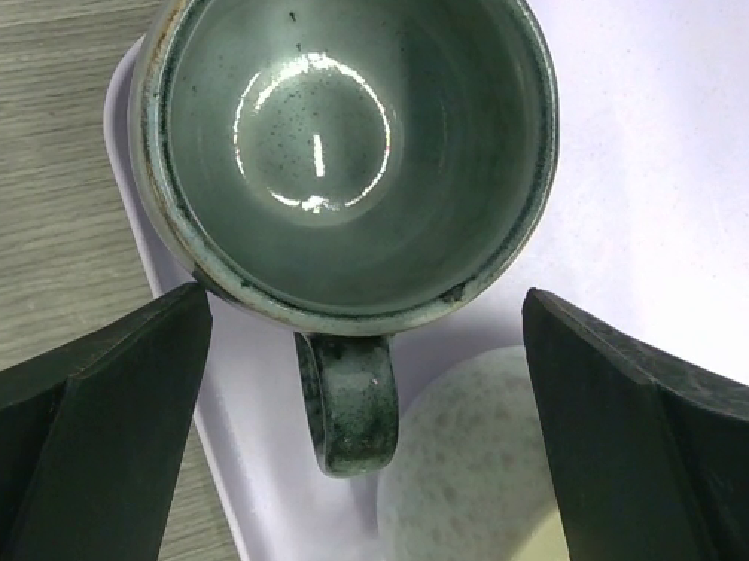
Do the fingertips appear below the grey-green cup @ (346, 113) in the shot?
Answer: Yep
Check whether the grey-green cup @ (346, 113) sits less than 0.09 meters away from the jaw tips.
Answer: Yep
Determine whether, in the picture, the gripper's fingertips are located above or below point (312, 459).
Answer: Above
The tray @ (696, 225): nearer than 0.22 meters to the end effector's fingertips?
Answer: Yep
